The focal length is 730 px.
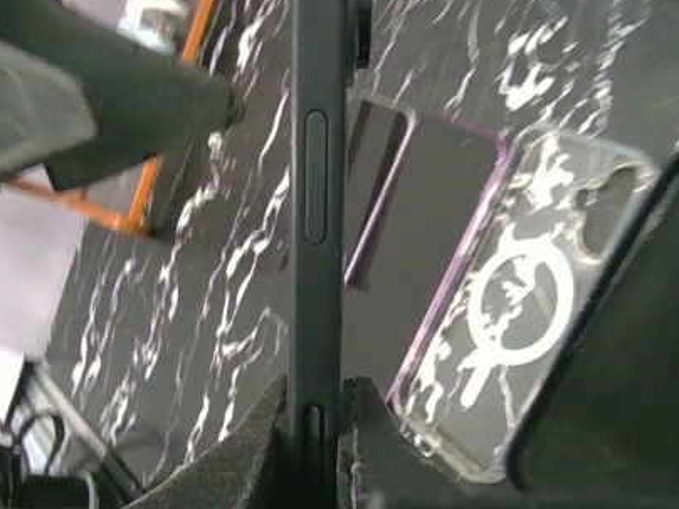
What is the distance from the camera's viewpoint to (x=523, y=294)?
317mm

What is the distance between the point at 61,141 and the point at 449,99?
0.277 m

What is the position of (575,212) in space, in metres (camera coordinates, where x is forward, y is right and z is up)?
(0.307, 0.100, 0.017)

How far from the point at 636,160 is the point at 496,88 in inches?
3.84

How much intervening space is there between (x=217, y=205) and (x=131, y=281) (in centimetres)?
15.0

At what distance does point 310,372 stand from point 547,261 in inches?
8.99

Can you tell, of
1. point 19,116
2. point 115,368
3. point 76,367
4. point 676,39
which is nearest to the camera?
point 19,116

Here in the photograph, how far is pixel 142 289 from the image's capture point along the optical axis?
0.645m

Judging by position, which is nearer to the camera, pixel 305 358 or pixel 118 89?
pixel 305 358

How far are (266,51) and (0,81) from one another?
450 millimetres

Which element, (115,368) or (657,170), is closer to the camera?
(657,170)

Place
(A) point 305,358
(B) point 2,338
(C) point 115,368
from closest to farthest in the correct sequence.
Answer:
(A) point 305,358, (C) point 115,368, (B) point 2,338

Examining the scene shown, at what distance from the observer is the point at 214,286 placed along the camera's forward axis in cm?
54.4

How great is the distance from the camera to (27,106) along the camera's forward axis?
145 millimetres

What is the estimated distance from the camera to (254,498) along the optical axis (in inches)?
3.22

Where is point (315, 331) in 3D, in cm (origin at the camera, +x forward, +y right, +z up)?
(10.3, -0.3, -1.1)

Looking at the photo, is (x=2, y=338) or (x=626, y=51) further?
(x=2, y=338)

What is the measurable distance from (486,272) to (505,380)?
0.053 metres

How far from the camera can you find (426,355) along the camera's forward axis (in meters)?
0.353

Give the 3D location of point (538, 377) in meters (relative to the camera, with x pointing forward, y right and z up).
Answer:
(0.298, 0.083, -0.051)

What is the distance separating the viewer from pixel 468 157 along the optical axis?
368 millimetres

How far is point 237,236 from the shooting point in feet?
1.757

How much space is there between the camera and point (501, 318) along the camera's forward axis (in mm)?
323
